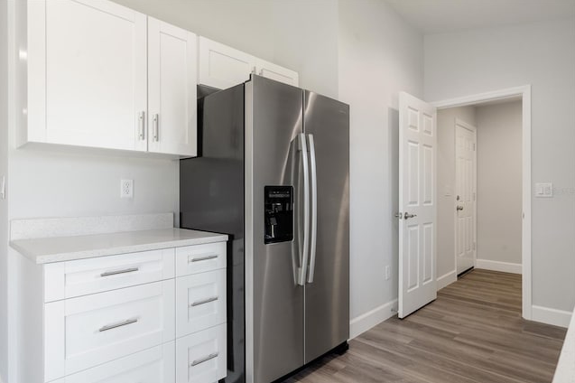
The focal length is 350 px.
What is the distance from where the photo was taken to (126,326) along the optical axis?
1596mm

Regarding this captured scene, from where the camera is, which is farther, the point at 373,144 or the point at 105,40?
the point at 373,144

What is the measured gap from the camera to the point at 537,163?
3.16m

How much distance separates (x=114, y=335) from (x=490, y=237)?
5.35 meters

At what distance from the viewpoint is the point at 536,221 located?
3.17 metres

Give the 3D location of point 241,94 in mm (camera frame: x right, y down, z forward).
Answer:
(-255, -537, 1939)

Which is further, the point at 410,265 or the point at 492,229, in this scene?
the point at 492,229

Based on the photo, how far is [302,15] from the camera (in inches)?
118

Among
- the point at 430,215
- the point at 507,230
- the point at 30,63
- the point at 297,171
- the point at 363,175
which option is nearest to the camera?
the point at 30,63

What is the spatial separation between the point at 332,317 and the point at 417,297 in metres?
1.39

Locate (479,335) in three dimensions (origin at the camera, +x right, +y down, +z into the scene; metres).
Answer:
(1.54, 1.15, 2.80)

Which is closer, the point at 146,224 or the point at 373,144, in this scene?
the point at 146,224

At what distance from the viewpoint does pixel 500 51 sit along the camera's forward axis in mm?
3409

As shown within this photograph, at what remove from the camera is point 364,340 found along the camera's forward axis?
8.92 feet

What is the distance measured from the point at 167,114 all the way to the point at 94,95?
1.29ft

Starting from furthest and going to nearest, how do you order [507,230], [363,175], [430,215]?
[507,230] > [430,215] > [363,175]

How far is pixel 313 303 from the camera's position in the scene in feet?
7.28

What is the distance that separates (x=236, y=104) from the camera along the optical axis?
196 centimetres

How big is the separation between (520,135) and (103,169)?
211 inches

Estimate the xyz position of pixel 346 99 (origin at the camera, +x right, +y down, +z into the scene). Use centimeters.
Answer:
(47, -73, 278)

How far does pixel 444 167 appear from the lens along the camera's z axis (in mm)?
4333

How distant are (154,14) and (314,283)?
2.07 meters

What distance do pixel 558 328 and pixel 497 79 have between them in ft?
7.58
